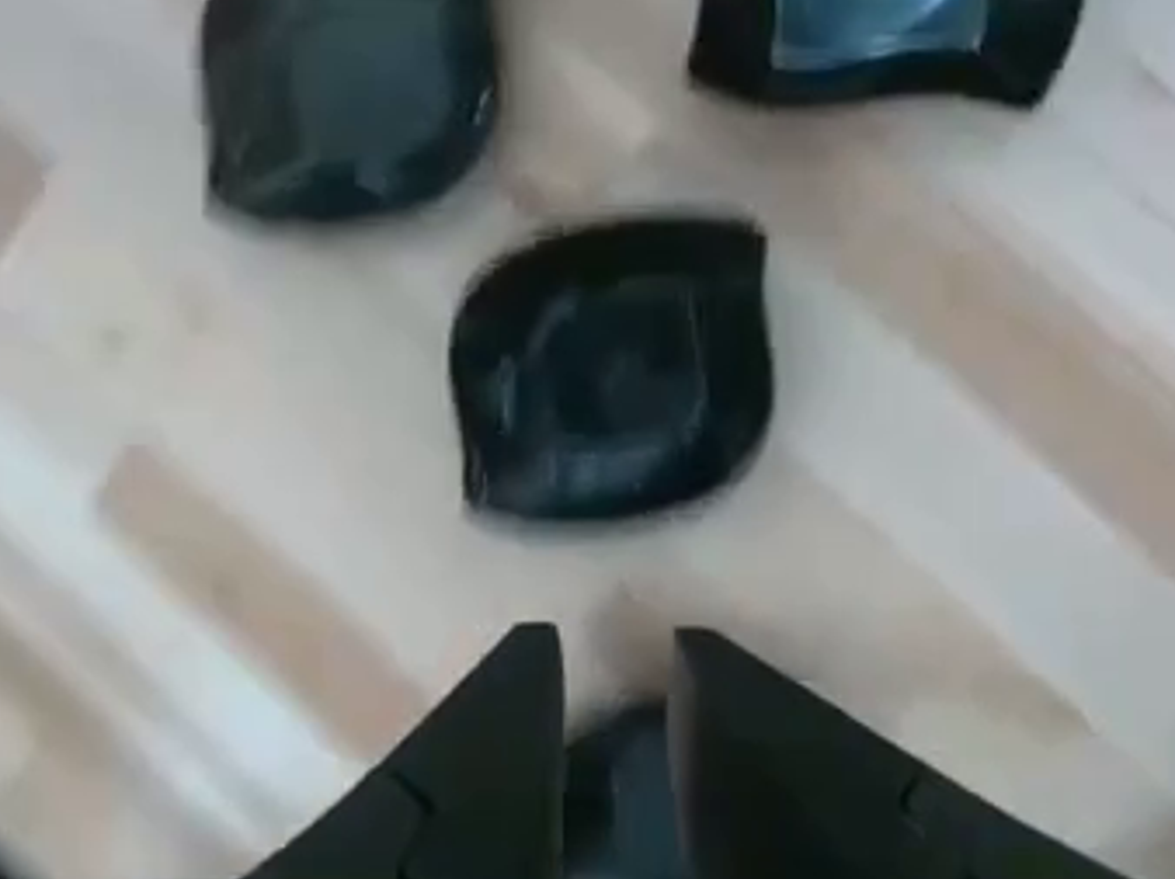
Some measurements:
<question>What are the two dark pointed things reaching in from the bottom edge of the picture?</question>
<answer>Gripper fingers</answer>
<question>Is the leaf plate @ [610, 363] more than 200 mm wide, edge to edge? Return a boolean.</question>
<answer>False</answer>
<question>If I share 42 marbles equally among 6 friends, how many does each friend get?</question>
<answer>Each friend gets 7 marbles.</answer>
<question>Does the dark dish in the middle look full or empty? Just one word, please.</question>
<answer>Empty</answer>
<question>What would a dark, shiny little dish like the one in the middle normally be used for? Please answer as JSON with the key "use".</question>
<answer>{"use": "serving or holding food"}</answer>
